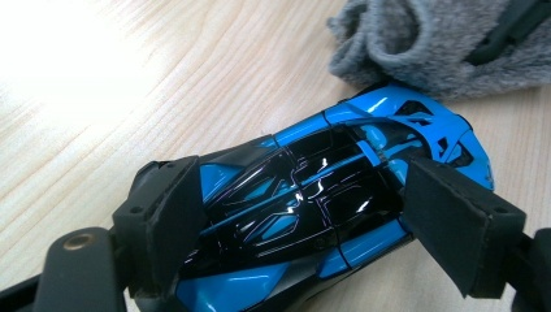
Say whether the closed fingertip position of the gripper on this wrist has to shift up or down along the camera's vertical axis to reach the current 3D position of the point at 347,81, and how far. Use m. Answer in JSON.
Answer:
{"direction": "up", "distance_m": 0.047}

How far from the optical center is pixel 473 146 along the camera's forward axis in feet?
0.351

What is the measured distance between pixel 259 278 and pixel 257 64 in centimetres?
13.3

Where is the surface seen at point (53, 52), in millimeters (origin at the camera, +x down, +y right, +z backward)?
(-69, -147, -185)

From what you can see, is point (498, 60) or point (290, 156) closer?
point (290, 156)

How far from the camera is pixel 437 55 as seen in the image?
10.8 centimetres

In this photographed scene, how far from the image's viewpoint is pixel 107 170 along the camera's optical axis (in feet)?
0.464

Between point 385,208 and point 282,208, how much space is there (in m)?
0.033

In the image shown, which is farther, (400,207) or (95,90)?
(95,90)

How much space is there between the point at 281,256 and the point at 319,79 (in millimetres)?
117

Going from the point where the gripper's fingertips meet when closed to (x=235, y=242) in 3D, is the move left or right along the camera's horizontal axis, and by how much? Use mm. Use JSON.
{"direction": "left", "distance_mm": 21}

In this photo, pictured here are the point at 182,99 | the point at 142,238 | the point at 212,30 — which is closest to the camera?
the point at 142,238

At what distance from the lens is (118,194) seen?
13.5cm

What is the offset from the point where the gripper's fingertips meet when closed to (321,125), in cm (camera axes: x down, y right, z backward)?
(-2.1, 1.0, -0.8)

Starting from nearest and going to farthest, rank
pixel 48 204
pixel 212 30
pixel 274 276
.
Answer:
1. pixel 274 276
2. pixel 48 204
3. pixel 212 30

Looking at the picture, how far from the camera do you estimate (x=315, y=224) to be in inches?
3.40

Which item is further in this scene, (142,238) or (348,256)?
(348,256)

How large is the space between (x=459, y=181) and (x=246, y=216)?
60 millimetres

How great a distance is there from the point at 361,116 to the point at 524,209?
0.283 ft

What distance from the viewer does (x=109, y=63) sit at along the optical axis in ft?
0.590

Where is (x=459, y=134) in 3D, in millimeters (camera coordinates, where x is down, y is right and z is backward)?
(-9, 72, -110)

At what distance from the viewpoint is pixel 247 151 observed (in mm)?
113

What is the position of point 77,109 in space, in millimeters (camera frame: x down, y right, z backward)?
(-27, -114, -161)

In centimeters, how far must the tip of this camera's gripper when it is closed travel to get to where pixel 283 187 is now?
2.3

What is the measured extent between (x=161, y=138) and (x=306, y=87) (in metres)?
0.086

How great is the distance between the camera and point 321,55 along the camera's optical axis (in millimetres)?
179

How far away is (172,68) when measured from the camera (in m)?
0.176
